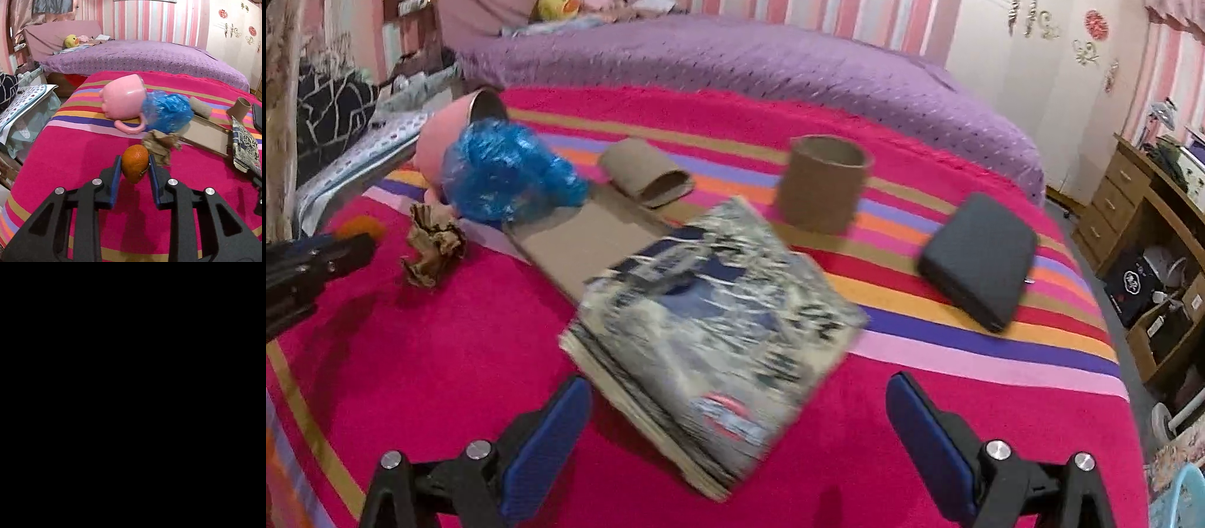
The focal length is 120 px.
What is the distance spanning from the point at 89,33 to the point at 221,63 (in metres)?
2.263

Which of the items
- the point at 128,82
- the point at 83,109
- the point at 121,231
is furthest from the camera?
the point at 83,109

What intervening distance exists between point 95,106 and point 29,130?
16.33 inches

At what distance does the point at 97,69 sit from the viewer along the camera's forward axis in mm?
914

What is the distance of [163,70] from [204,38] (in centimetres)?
182.5

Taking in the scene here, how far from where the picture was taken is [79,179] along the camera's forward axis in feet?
0.480

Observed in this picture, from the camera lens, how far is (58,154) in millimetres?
170

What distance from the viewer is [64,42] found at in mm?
1232

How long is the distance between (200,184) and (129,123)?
150 mm

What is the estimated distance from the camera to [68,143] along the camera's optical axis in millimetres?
187

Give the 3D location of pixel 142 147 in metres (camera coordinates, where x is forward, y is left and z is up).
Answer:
(0.115, -0.011, -0.016)

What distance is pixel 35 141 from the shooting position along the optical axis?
0.642ft

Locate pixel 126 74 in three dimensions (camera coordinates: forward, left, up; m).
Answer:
(0.344, 0.015, 0.167)

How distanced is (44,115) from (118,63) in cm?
65.5

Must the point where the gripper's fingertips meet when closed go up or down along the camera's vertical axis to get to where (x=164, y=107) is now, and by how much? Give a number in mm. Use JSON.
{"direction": "up", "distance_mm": 65}

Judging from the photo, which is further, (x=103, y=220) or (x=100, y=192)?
(x=103, y=220)

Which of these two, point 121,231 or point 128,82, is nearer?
point 121,231

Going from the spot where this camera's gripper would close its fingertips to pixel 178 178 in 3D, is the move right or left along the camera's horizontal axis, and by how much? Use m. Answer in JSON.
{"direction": "right", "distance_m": 0.060}

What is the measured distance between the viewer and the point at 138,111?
20.1cm

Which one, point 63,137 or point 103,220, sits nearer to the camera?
point 103,220

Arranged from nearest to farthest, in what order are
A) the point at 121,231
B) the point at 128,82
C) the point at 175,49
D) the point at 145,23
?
1. the point at 121,231
2. the point at 128,82
3. the point at 175,49
4. the point at 145,23

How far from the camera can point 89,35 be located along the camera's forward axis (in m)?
1.760

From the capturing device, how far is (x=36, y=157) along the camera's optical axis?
162mm

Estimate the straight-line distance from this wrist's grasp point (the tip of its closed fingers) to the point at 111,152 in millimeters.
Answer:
56

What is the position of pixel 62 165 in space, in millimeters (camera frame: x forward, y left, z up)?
(158, 101, -51)

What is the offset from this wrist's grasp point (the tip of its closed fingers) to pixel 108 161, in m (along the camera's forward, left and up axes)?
(0.036, 0.035, -0.010)
